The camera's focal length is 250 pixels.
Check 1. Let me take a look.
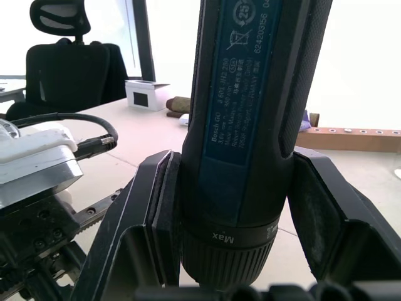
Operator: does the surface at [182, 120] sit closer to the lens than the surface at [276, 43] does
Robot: no
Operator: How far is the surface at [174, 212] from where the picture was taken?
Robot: 2.6in
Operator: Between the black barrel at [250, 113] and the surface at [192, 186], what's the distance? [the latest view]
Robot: 1.2in
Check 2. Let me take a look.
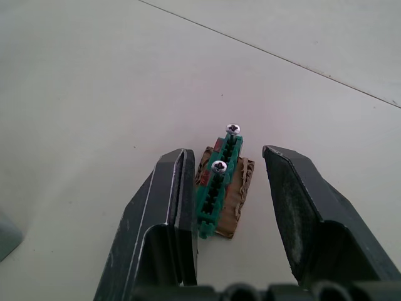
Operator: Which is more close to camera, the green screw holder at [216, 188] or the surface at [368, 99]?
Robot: the green screw holder at [216, 188]
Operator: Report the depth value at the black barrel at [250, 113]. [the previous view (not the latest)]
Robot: 2.6in
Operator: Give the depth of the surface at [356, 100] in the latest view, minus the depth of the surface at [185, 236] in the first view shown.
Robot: 2.6in
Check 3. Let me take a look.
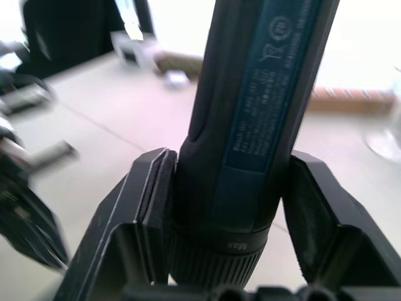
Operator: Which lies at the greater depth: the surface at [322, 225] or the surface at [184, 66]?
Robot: the surface at [184, 66]
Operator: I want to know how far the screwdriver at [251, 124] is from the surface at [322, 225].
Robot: 1.2in
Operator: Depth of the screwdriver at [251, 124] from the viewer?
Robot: 2.6in
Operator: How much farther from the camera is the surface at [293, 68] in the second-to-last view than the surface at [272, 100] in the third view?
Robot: 4.1in
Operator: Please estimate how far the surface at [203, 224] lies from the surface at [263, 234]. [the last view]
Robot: 0.8in
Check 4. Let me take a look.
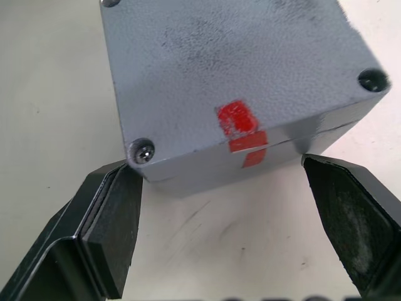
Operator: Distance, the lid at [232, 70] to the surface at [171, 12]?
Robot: 1.3in
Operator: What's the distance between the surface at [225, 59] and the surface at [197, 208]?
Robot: 2.8in
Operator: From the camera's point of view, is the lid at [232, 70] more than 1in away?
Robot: yes
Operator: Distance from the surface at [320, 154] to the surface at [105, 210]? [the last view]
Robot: 3.4in
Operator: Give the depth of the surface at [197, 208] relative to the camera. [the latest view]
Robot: 4.6in
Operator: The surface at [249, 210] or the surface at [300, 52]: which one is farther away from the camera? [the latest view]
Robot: the surface at [249, 210]
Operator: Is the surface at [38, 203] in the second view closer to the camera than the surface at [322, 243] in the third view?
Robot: no
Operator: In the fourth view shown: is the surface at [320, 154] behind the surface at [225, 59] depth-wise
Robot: yes
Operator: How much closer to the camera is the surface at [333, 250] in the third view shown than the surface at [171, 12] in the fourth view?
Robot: 0.9in
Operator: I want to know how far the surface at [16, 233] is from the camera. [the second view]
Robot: 4.1in
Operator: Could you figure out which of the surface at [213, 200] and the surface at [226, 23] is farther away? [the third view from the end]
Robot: the surface at [226, 23]
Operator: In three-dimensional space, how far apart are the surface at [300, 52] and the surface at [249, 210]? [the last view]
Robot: 2.7in
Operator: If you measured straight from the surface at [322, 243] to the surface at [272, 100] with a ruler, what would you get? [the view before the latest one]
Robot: 1.5in
